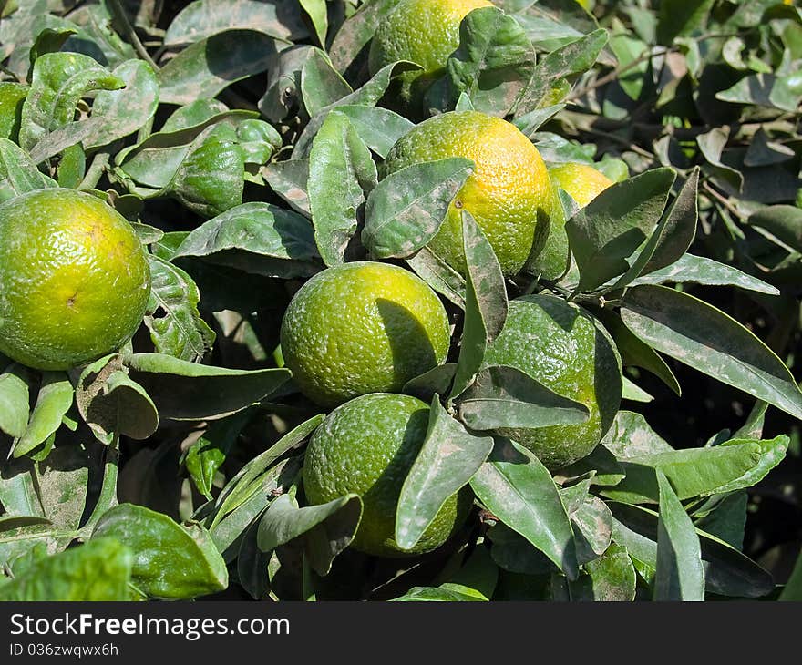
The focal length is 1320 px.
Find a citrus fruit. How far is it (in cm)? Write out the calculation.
Position in the image: (560, 371)
Endpoints: (539, 294), (586, 455)
Apparent span = √((586 - 539)² + (455 - 294)²) = 168 px
Real span ≈ 6.3 cm
Depth = focal length × real span / apparent span = 1320 × 6.3 / 168 = 49.5 cm
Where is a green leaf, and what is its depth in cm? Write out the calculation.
Position in the image: (479, 301)
Endpoints: (463, 391), (470, 214)
Apparent span = √((470 - 463)² + (391 - 214)²) = 177 px
Real span ≈ 6.2 cm
Depth = focal length × real span / apparent span = 1320 × 6.2 / 177 = 46.2 cm
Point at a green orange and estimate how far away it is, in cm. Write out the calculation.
Position in the image: (489, 186)
Endpoints: (429, 118), (539, 250)
Apparent span = √((539 - 429)² + (250 - 118)²) = 172 px
Real span ≈ 6.6 cm
Depth = focal length × real span / apparent span = 1320 × 6.6 / 172 = 50.7 cm
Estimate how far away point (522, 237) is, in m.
0.512
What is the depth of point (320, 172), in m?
0.513
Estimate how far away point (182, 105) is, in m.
0.611
